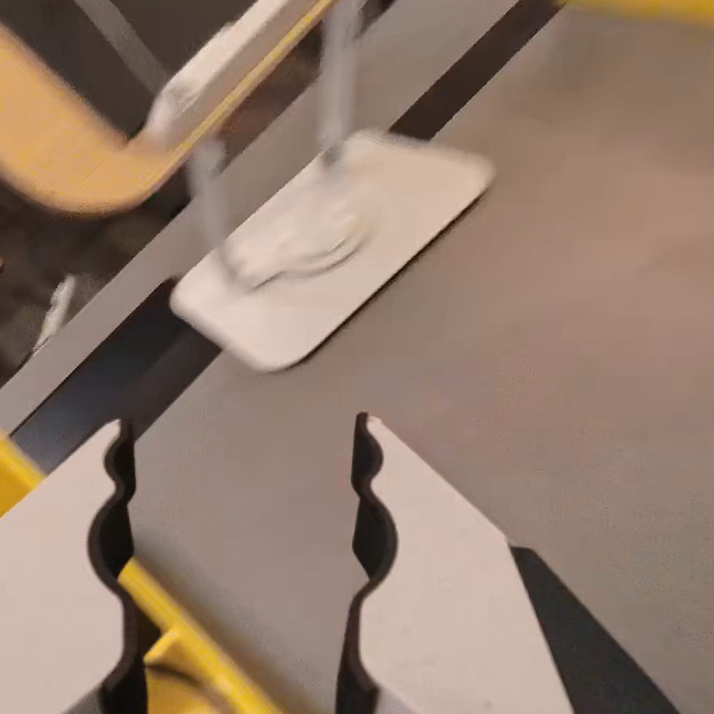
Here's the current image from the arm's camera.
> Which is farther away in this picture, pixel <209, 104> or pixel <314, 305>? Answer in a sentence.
Pixel <314, 305> is deeper.
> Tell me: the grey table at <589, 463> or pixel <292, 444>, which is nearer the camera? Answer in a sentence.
The grey table at <589, 463> sits closer.
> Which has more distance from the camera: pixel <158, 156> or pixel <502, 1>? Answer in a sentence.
Pixel <502, 1> is further away.
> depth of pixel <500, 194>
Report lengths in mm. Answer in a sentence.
I'd estimate 464 millimetres.
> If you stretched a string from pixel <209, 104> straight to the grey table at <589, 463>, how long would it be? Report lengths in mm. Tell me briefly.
Somewhere around 264 millimetres.
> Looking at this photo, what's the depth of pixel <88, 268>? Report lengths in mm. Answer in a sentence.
It's roughly 1888 millimetres from the lens.
